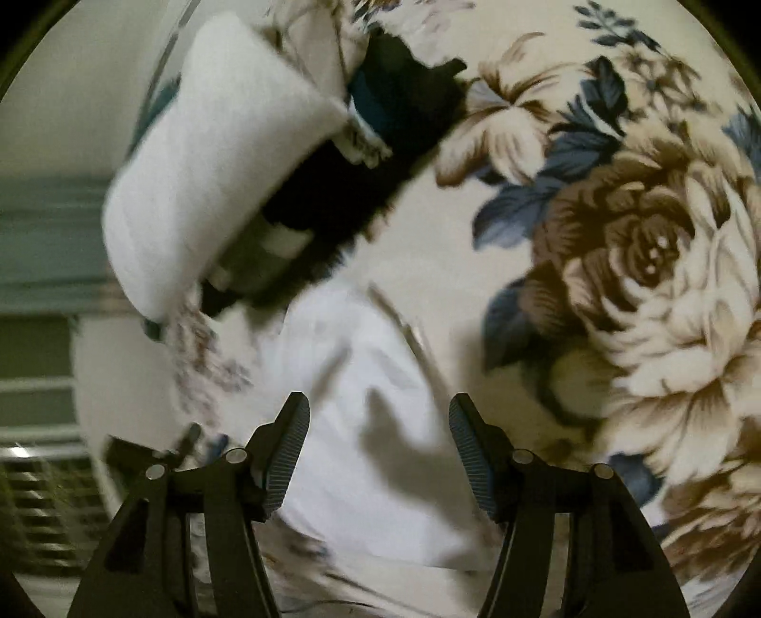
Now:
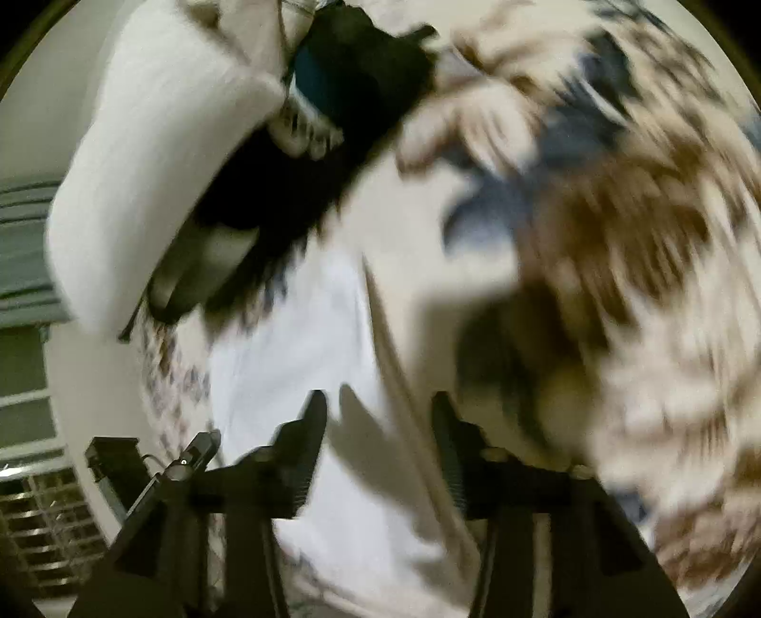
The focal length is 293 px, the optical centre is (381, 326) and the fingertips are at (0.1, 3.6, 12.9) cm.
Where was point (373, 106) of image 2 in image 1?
[416, 127]
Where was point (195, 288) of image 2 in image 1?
[246, 282]
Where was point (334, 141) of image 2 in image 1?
[384, 154]
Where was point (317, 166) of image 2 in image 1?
[369, 174]
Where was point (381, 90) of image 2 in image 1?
[422, 113]
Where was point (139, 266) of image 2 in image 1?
[202, 254]
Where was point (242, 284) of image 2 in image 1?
[289, 281]
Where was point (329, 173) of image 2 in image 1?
[378, 182]
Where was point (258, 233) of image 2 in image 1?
[314, 233]
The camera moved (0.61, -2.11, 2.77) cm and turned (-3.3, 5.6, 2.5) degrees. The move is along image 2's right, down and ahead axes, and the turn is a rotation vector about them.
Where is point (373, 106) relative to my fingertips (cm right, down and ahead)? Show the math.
Same point in image 1: (416, 127)
Lens distortion: too large to triangulate
Depth ≈ 14.3 cm
Right of the camera ≈ -0.5 cm
Down from the camera ≈ -13.6 cm
Offset = (right, down, depth) - fingertips = (-0.5, -13.6, 14.3) - (0.1, 3.6, 12.9) = (-0.6, -17.2, 1.4) cm
Would closing now pinch that exact spot? no
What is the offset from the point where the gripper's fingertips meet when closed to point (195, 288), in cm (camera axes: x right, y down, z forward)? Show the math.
Same point in image 1: (246, 282)
Lens distortion: noticeable, but triangulation still works here
With the camera's turn undone = (246, 282) rotated by (3.3, -5.6, -2.5) degrees = (206, 269)
Disparity in y = 269 - 288 = -19 px
Pixels from centre = 269 - 326 = -57 px
Depth = (focal length · move down - pixels from centre · move ahead) / disparity = (293 · (-2.11) - (-57) · 2.77) / (-19) = (-618.23 - (-157.89)) / (-19) = -460.34 / (-19) = 24.2 cm
Right of the camera ≈ -18.2 cm
Down from the camera ≈ -3.7 cm
Offset = (right, down, depth) - fingertips = (-18.2, -3.7, 24.2) - (0.1, 3.6, 12.9) = (-18.3, -7.3, 11.3) cm
Would closing now pinch that exact spot? no
